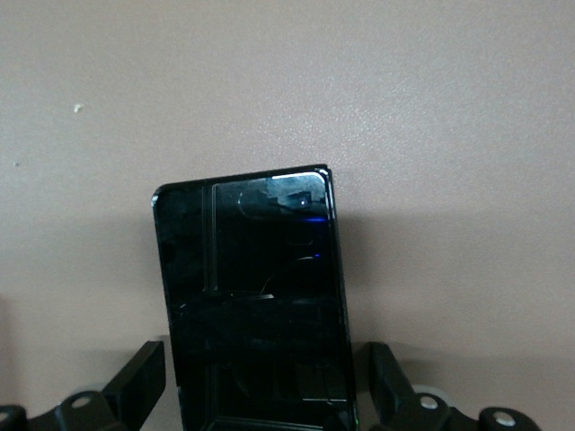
> distance camera the spot at pixel (x=415, y=368)
Depth: 141 millimeters.
> Compute the depth of the spot at pixel (x=160, y=197) in camera coordinates.
Looks like 128 millimeters.
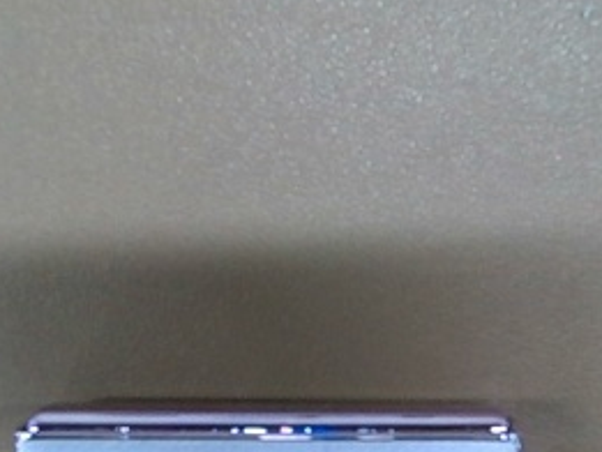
> distance camera the spot at pixel (x=74, y=234)
Depth: 140 millimeters.
> Compute the depth of the spot at pixel (x=259, y=181) in camera coordinates.
Looks like 138 millimeters.
